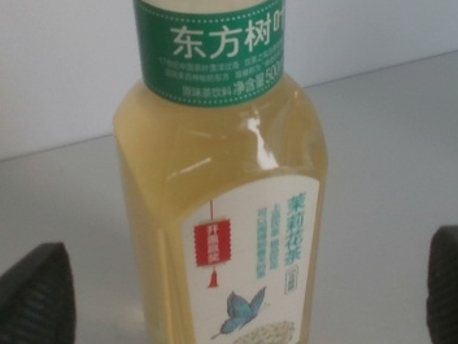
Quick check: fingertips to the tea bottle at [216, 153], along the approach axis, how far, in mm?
50
